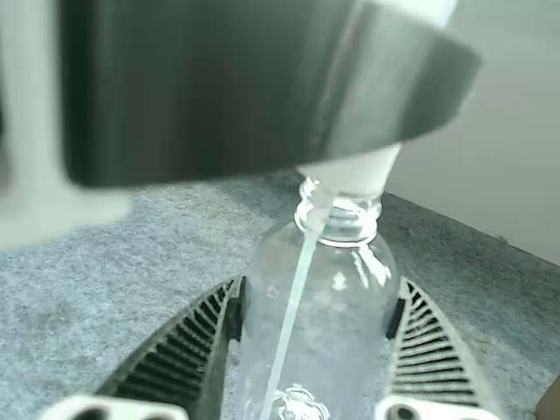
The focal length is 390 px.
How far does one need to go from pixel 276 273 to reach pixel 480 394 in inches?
2.23

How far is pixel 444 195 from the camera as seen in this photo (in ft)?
1.526

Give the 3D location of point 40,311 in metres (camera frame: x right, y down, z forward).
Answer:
(-0.162, 0.065, 0.256)

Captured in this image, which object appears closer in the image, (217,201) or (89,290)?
(89,290)

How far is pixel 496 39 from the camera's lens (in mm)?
383

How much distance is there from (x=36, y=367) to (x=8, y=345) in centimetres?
2.6

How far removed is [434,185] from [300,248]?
0.400m

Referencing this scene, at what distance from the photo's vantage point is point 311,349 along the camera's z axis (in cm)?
11.5

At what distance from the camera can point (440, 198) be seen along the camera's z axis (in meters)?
0.470

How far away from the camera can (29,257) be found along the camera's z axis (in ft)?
0.961

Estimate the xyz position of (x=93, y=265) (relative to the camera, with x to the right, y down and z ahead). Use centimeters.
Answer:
(-14.9, 4.1, 29.8)

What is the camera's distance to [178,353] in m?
0.095

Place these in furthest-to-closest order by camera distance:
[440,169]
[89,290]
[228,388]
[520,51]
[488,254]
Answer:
[440,169] → [488,254] → [520,51] → [89,290] → [228,388]

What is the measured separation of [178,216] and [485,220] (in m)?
0.338

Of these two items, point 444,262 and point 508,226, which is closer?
point 444,262

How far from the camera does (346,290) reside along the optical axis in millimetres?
106

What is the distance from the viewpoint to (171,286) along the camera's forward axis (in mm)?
295

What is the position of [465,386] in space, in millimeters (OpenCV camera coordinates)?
(37, 37, 84)

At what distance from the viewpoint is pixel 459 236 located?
436mm

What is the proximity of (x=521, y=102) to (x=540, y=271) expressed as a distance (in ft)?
0.563

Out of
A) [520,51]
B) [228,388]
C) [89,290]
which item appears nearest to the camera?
[228,388]

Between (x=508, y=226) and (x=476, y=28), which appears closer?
(x=476, y=28)

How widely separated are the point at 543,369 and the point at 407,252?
0.145 meters
